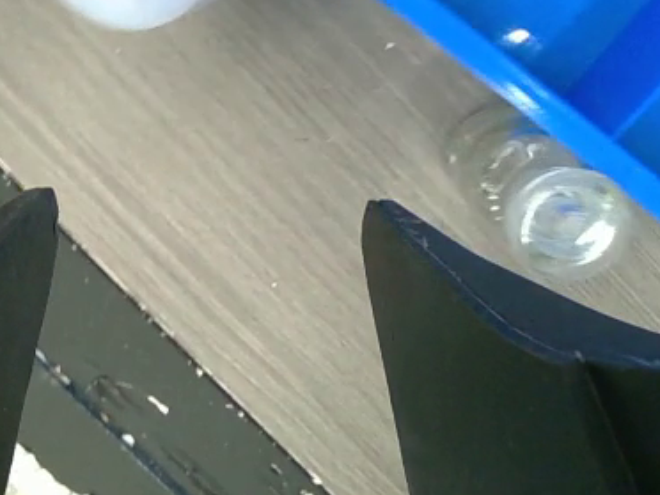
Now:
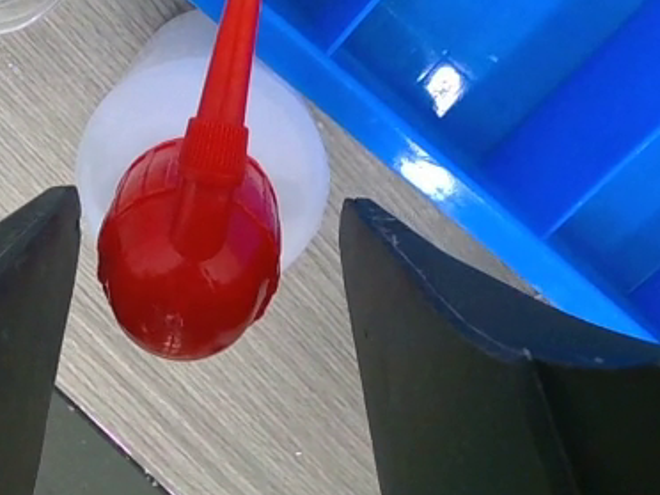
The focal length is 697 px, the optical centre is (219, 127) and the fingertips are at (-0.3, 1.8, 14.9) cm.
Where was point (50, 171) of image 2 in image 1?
[46, 25]
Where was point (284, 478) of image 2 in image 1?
[264, 310]
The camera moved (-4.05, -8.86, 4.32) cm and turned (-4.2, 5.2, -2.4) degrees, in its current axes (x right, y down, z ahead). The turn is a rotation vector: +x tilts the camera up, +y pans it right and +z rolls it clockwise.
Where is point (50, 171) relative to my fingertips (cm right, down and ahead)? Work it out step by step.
Same point in image 1: (46, 25)
Lens distortion: small
Without the rotation = (46, 25) rotated by (4.2, -5.2, 2.4) degrees = (-20, -40)
Parallax in y = -40 - 171 = -211 px
Pixels from centre = -40 - 127 = -167 px
Depth = (focal length * move down - pixels from centre * move ahead) / parallax = (697 * (-8.86) - (-167) * 4.32) / (-211) = (-6175.42 - (-721.44)) / (-211) = -5453.98 / (-211) = 25.8 cm
Right of the camera = (x - centre x) * depth / focal length = (50 - 219) * 25.8 / 697 = -6.3 cm
Down from the camera = (y - centre y) * depth / focal length = (171 - 127) * 25.8 / 697 = 1.6 cm
From the fingertips = (right, down, depth) - fingertips = (-6.3, 1.6, 25.8) - (-0.3, 1.8, 14.9) = (-6.0, -0.2, 10.9) cm
Would closing now pinch that exact spot? no
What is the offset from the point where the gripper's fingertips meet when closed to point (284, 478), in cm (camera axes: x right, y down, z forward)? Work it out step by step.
Same point in image 1: (264, 310)
Lens distortion: small
Without the rotation = (264, 310) rotated by (4.2, -5.2, 2.4) degrees = (194, 256)
Parallax in y = 256 - 478 = -222 px
Pixels from centre = 256 - 127 = 129 px
Depth = (focal length * move down - pixels from centre * move ahead) / parallax = (697 * (-8.86) - 129 * 4.32) / (-222) = (-6175.42 - 557.28) / (-222) = -6732.7 / (-222) = 30.3 cm
Right of the camera = (x - centre x) * depth / focal length = (284 - 219) * 30.3 / 697 = 2.8 cm
Down from the camera = (y - centre y) * depth / focal length = (478 - 127) * 30.3 / 697 = 15.3 cm
From the fingertips = (right, down, depth) - fingertips = (2.8, 15.3, 30.3) - (-0.3, 1.8, 14.9) = (3.1, 13.5, 15.4) cm
Would closing now pinch that exact spot? no
